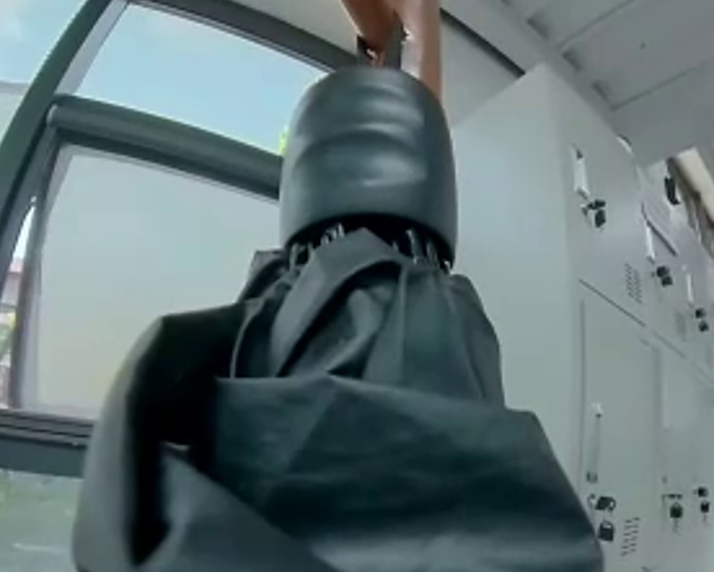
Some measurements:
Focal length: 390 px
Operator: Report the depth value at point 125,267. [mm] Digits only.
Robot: 973
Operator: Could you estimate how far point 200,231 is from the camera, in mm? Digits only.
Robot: 1096
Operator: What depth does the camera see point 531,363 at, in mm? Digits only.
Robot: 525
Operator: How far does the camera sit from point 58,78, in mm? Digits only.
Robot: 885
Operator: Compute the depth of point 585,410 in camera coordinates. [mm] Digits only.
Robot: 463
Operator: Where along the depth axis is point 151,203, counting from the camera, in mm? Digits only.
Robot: 1048
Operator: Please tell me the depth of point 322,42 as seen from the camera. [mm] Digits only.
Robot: 1488
